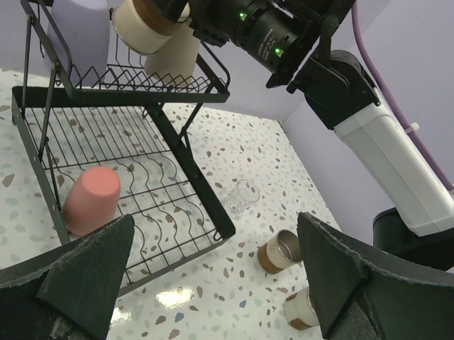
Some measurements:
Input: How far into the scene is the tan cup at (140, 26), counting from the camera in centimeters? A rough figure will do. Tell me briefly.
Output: Around 36 centimetres.
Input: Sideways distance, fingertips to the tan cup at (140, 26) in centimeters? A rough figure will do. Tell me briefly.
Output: 11 centimetres to the left or so.
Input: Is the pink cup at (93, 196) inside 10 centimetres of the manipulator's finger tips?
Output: nope
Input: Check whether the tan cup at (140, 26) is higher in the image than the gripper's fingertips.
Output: Yep.
